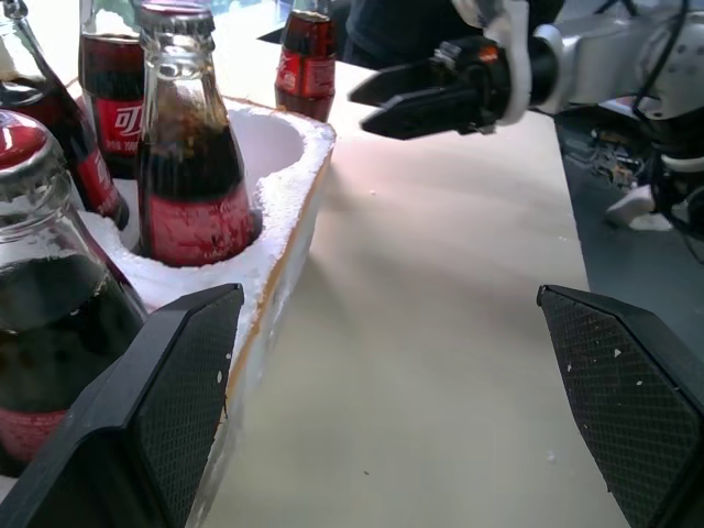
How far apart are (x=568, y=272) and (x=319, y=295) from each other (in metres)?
0.221

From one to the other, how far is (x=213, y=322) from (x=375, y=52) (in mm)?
835

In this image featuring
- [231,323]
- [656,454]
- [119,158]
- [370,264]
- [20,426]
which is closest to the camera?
[656,454]

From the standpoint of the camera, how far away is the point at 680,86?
0.301m

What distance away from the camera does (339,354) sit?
0.900ft

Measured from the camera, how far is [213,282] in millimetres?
181

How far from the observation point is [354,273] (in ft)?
1.074

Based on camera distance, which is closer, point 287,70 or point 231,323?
point 231,323

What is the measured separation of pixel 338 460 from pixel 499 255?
0.747 feet

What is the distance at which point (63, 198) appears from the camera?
97 millimetres

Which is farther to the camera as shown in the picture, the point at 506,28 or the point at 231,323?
the point at 506,28

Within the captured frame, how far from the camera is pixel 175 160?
17.3 cm

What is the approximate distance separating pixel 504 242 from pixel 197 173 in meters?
0.293

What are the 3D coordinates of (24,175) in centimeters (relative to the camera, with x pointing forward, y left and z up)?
(8.6, 6.6, 1.8)

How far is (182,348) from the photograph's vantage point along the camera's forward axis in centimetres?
7.0

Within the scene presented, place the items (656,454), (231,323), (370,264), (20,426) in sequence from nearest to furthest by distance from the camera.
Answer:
(656,454), (231,323), (20,426), (370,264)

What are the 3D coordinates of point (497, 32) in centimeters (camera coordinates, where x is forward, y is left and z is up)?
(28.9, -9.8, 15.7)

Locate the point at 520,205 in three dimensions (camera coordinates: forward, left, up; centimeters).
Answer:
(44.3, -17.2, 6.2)

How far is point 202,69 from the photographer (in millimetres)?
159

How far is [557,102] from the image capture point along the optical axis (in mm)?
312

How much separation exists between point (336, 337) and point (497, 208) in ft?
0.783

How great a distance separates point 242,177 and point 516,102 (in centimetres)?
20.5

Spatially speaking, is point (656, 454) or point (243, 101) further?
point (243, 101)
